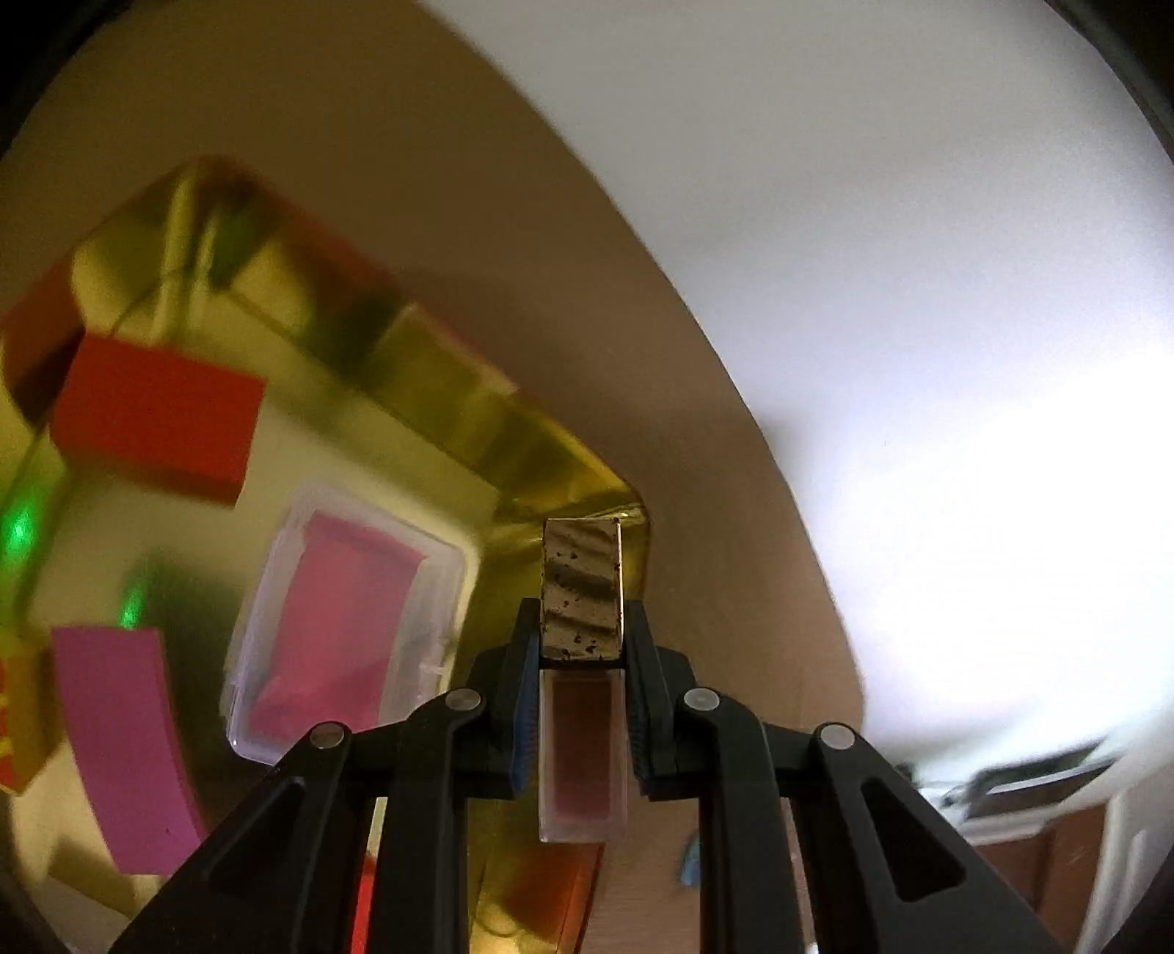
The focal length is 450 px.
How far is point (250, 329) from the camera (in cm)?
10.2
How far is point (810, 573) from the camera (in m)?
0.48
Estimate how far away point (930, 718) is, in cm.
68.2
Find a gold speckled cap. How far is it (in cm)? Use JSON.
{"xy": [582, 591], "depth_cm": 10.8}
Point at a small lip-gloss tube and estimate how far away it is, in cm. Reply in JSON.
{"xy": [582, 756], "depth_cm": 9.2}
